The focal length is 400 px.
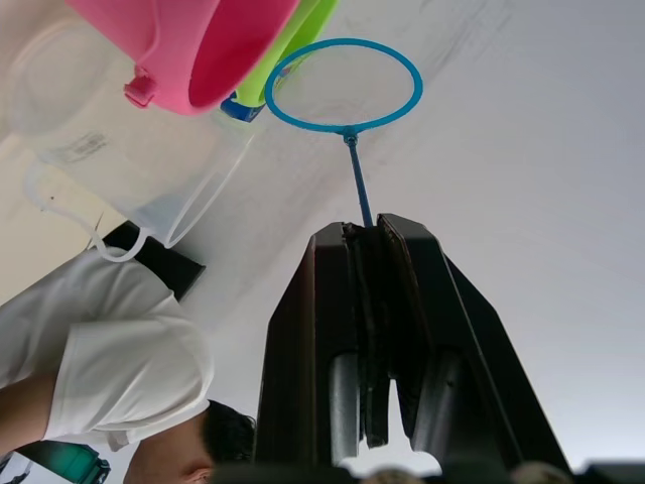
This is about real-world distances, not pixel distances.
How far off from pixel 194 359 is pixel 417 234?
774 millimetres

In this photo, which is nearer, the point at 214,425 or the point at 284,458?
the point at 284,458

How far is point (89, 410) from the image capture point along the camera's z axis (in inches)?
24.83

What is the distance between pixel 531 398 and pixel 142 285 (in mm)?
856

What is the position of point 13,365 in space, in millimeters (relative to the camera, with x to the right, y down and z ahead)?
(-529, 217, 665)

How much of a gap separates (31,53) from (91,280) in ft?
2.143

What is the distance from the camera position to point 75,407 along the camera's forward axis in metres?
0.619

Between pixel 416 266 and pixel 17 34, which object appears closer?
pixel 416 266

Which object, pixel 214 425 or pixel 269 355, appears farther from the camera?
pixel 214 425

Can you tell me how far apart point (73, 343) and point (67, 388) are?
0.077m

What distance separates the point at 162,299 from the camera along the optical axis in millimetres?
823

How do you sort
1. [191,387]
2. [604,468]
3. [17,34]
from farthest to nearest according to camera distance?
[191,387] > [17,34] > [604,468]

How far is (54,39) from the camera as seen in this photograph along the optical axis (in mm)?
216

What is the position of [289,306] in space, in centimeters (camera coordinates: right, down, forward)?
(-0.6, 1.1, 6.6)

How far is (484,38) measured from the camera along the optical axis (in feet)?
2.303

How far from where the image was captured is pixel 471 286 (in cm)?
6.8

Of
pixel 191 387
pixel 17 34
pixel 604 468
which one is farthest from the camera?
pixel 191 387

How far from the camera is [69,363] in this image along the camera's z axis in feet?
2.102

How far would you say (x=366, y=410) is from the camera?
0.068m

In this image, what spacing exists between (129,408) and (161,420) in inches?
2.57

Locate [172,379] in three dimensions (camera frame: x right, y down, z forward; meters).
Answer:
(-0.277, 0.260, 0.722)

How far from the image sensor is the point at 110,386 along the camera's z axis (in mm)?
654

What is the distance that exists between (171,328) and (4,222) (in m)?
0.498
